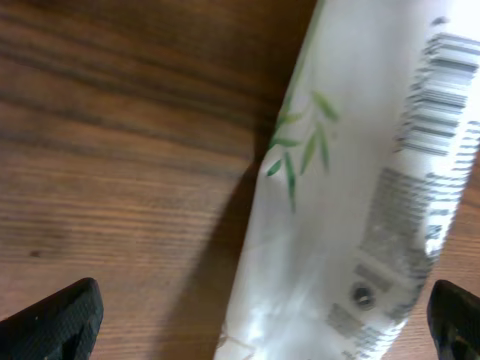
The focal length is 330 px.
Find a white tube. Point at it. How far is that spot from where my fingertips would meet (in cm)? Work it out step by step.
Where the fingertips would meet: at (260, 298), depth ≈ 9.5 cm
White tube: at (402, 64), depth ≈ 7.3 cm
Forward = object depth - fingertip depth = 7.3 - 9.5 = -2.2 cm
Right of the fingertips ≈ 3.2 cm
Down from the fingertips ≈ -6.1 cm
Distance = √(forward² + right² + down²) = √((-2.2)² + 3.2² + (-6.1)²) = 7.2 cm
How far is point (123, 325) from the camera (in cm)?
12.0
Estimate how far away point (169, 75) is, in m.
0.103
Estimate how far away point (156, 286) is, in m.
0.121
